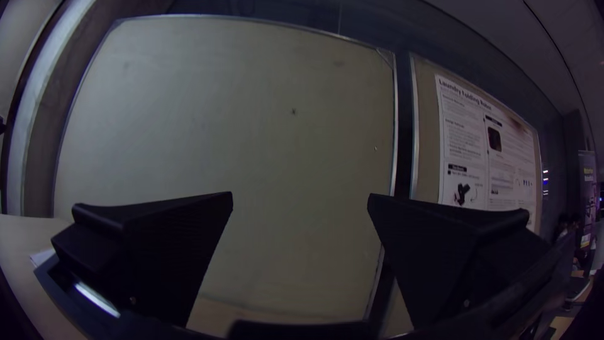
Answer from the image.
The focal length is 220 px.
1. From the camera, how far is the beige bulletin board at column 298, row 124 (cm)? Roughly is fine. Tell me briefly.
It's 72 centimetres away.
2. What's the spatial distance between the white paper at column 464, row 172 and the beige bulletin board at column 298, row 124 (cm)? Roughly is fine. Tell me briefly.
Roughly 71 centimetres.
